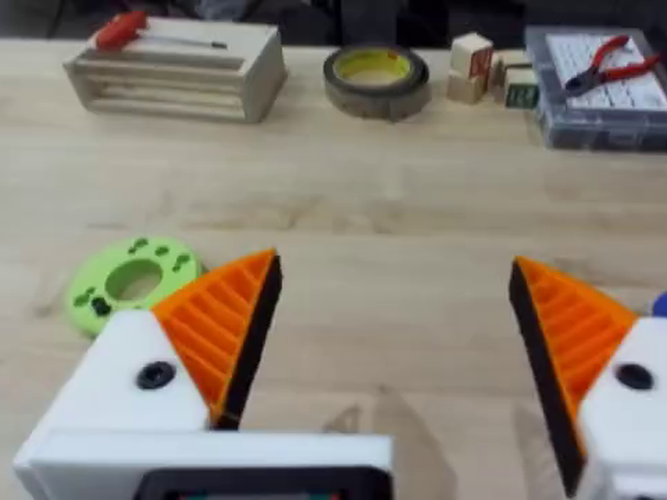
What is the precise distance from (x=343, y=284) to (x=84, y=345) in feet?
0.584

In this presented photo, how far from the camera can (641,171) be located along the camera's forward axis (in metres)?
0.435

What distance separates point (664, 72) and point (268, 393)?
48.3 cm

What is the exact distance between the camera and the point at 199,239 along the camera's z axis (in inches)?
16.31

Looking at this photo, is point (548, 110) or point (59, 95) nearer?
point (548, 110)

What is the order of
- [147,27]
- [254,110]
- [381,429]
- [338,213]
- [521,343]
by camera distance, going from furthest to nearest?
[147,27]
[254,110]
[338,213]
[521,343]
[381,429]

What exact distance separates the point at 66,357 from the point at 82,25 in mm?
2835

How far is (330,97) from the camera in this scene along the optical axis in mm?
534

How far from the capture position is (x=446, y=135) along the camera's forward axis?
19.19 inches

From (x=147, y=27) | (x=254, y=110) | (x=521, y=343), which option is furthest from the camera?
(x=147, y=27)

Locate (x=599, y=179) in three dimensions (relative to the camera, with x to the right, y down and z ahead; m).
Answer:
(0.236, -0.062, 0.430)

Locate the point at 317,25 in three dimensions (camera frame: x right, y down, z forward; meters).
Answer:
(-0.079, -1.153, 2.610)

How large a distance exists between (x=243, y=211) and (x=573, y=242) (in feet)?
0.879

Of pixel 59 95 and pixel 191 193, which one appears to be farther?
pixel 59 95

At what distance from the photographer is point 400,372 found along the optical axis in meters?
0.325

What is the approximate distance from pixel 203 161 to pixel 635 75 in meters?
0.428

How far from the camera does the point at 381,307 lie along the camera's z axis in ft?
1.178

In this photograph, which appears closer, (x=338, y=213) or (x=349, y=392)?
(x=349, y=392)

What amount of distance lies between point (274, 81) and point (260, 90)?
3.7 cm

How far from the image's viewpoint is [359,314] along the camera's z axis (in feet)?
1.168

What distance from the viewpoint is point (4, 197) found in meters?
0.463

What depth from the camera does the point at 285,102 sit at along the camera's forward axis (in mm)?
543

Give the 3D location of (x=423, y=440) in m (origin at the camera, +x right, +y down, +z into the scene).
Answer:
(0.053, 0.112, 0.296)
